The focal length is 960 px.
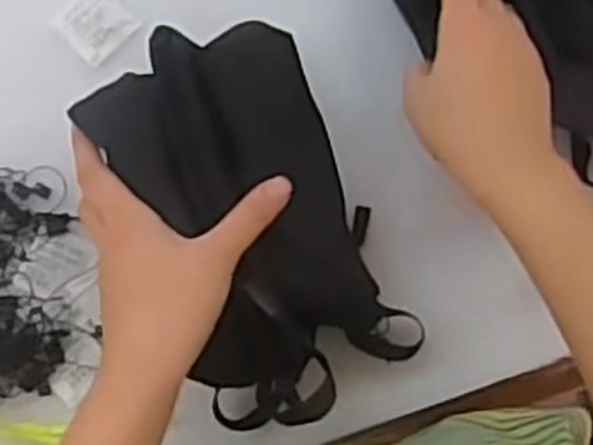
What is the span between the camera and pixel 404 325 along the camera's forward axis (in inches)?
22.66

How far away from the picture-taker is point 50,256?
58.1 centimetres

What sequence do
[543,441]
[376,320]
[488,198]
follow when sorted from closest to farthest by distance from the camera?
[488,198], [543,441], [376,320]

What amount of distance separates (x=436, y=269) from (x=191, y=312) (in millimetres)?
182

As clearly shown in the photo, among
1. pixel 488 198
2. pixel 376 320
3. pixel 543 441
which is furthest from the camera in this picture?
pixel 376 320

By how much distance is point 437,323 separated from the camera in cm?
57.4

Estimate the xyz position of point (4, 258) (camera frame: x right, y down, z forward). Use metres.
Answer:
(-0.169, 0.021, 0.579)

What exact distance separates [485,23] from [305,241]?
0.151 m

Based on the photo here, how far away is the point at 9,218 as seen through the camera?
584mm

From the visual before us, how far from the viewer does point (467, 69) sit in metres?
0.489

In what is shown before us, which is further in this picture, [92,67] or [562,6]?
[92,67]

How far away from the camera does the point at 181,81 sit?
0.519 meters

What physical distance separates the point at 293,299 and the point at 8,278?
6.84 inches

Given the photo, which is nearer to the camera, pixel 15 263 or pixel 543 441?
pixel 543 441

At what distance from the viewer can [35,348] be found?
57.2 centimetres

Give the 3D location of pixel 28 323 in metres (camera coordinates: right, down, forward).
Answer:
(-0.153, 0.057, 0.571)

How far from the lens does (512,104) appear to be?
1.556ft

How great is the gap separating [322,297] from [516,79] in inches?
6.18

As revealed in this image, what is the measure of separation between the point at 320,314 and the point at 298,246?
0.041 metres

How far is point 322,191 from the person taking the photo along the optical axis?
0.528m

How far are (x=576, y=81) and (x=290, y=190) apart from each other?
0.173m

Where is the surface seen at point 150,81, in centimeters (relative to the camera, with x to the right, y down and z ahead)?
(-7.7, -7.5, 51.6)

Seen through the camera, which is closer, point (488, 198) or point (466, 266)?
point (488, 198)
